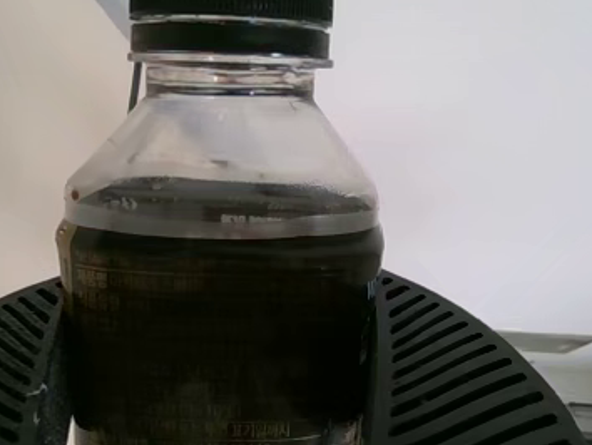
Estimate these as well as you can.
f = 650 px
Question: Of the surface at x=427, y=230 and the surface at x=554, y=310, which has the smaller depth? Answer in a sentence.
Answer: I'd say the surface at x=427, y=230.

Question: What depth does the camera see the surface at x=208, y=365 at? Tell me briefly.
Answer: Estimated at 102 mm.

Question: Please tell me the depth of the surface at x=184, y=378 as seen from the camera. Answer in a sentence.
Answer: The surface at x=184, y=378 sits about 103 mm away.

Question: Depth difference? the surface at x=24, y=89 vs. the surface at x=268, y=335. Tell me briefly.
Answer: 448 mm farther.

